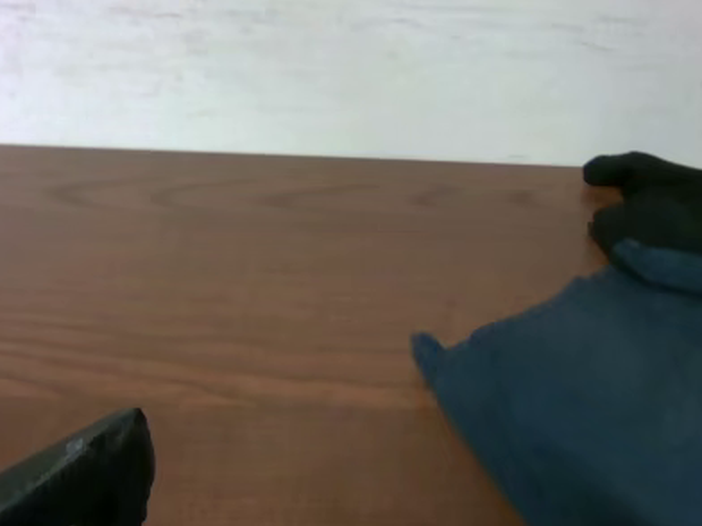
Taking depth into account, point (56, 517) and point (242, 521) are 21.2 centimetres apart.
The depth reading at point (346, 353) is 36.3 centimetres.
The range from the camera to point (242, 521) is 27.4 centimetres.
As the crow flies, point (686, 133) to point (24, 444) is 58.7 centimetres.
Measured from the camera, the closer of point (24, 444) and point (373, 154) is point (24, 444).
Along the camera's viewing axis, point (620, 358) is 33.1 centimetres out.
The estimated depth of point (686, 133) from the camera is 53.7 centimetres.
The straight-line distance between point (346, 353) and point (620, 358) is 16.6 centimetres.
